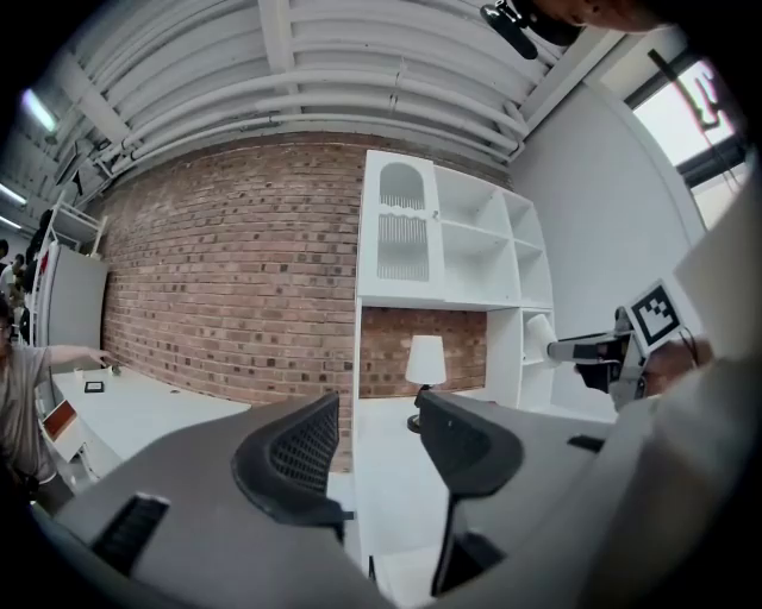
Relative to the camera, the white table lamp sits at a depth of 624 millimetres.
